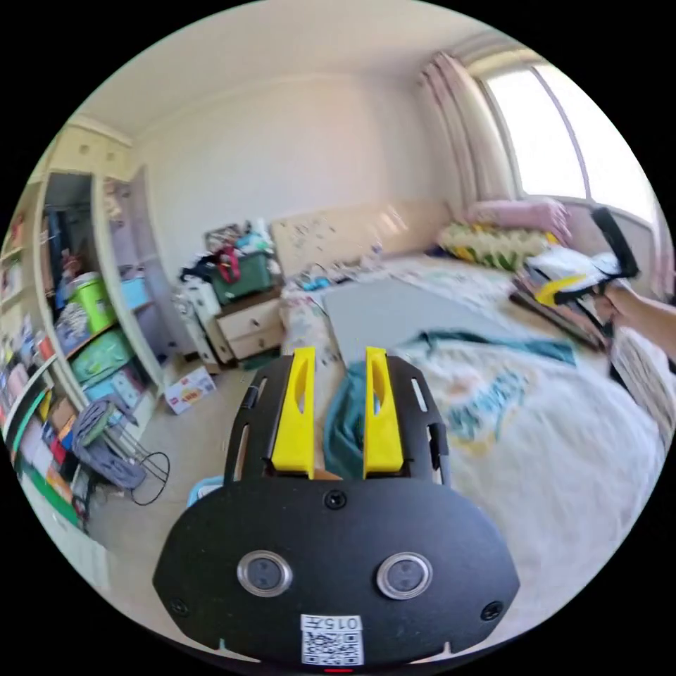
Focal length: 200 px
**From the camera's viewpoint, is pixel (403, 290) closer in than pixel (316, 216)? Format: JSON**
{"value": true}

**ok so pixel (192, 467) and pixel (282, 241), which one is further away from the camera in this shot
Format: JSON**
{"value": "pixel (282, 241)"}

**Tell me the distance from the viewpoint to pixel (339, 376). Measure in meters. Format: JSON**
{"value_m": 0.47}

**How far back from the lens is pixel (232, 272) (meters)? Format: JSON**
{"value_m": 1.34}

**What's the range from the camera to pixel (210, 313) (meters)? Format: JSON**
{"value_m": 1.29}

